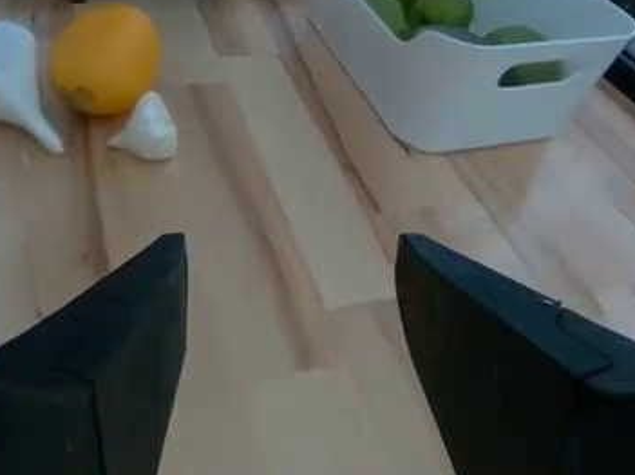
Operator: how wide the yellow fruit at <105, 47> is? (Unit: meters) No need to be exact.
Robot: 0.06
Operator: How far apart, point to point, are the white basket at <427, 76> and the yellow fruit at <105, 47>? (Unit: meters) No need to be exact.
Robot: 0.18
